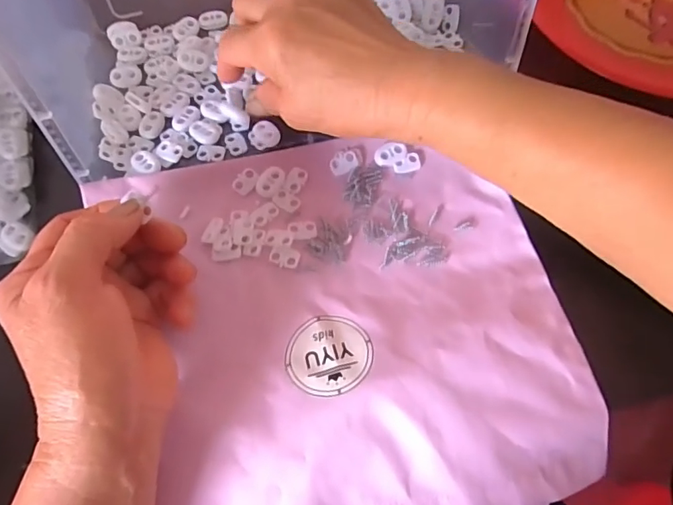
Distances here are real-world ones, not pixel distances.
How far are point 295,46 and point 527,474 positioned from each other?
0.823 feet

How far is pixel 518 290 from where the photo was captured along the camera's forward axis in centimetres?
29.0

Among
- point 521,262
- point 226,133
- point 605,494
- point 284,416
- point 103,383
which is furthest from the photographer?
point 605,494

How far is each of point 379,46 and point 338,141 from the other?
0.09 meters

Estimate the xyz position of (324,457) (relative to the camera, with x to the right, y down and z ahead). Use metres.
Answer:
(-0.006, 0.103, 0.251)

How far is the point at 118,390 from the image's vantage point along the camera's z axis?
209 mm

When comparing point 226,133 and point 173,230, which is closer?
point 173,230

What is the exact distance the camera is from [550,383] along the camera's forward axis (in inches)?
10.68

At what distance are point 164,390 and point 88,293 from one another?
0.06 metres

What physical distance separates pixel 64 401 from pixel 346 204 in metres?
0.19

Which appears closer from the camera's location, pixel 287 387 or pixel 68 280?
pixel 68 280

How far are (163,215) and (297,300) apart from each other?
101 millimetres

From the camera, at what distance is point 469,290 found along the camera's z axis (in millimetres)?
292

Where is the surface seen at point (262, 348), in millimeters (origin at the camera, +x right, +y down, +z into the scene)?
(-42, 55, 283)

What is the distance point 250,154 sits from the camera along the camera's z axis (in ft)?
1.08

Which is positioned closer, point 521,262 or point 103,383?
point 103,383

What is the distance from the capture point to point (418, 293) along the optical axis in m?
0.29

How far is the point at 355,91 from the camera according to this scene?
0.26 meters

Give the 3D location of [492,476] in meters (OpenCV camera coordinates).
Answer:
(0.079, 0.114, 0.258)

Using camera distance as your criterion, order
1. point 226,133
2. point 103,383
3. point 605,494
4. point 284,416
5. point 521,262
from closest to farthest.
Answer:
1. point 103,383
2. point 284,416
3. point 521,262
4. point 226,133
5. point 605,494

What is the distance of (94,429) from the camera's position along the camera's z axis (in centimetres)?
20.0

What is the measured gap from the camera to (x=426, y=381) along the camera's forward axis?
262 mm

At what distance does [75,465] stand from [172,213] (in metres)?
0.16
